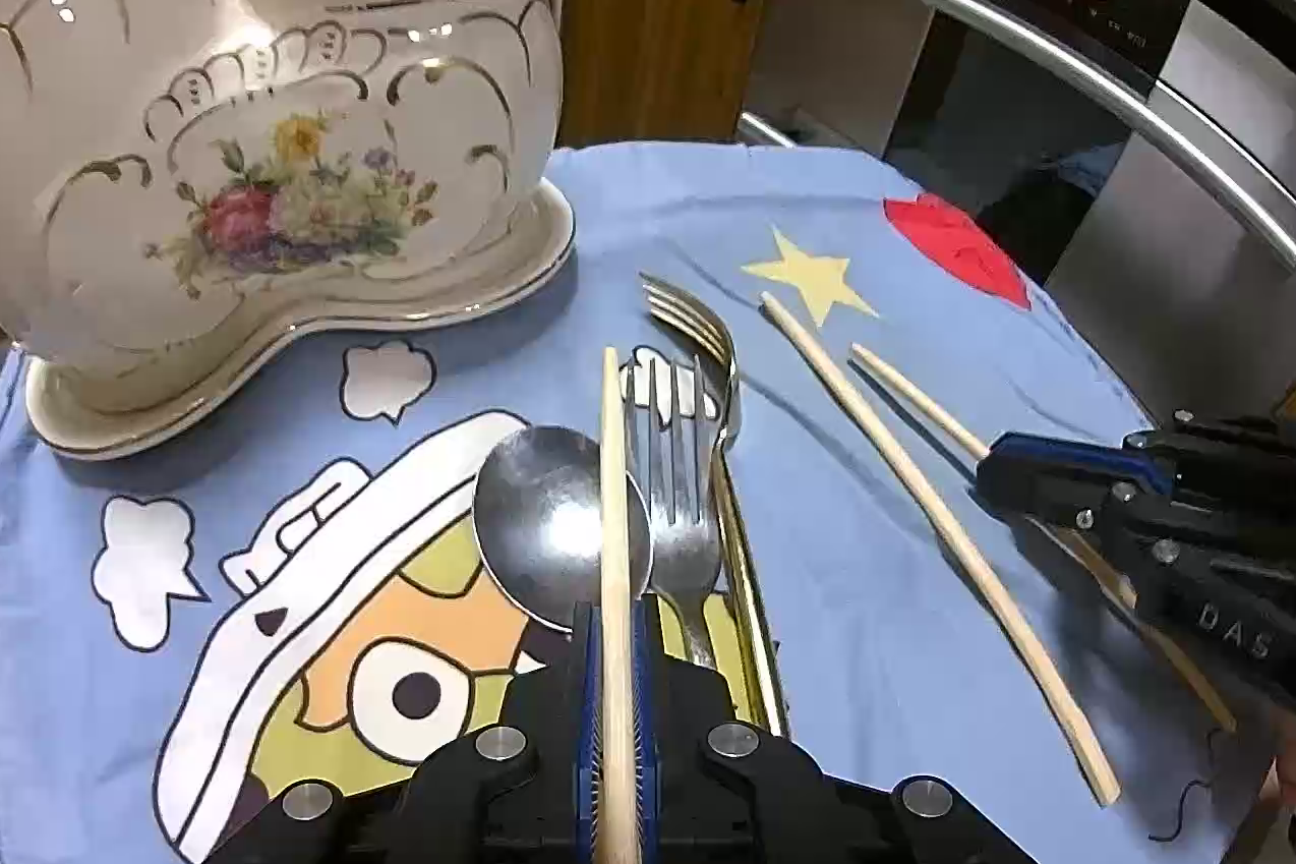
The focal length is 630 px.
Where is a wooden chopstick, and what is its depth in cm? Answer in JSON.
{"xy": [954, 535], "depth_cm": 15.7}
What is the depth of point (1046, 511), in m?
0.15
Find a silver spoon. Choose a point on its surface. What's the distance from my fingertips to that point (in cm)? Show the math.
Where the fingertips would meet: at (619, 630), depth: about 13.1 cm
Silver spoon: at (536, 499), depth: about 14.5 cm
Ahead = object depth - fingertip depth = 14.5 - 13.1 = 1.4 cm
Right of the fingertips: about -1.9 cm
Down from the fingertips: about -2.7 cm
Distance = sqrt(ahead^2 + right^2 + down^2) = sqrt(1.4^2 + (-1.9)^2 + (-2.7)^2) = 3.6 cm
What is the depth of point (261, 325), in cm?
14.7
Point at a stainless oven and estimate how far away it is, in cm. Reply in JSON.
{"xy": [972, 85], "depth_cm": 37.9}
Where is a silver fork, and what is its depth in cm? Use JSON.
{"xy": [678, 476], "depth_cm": 16.5}
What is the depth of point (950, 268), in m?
0.25
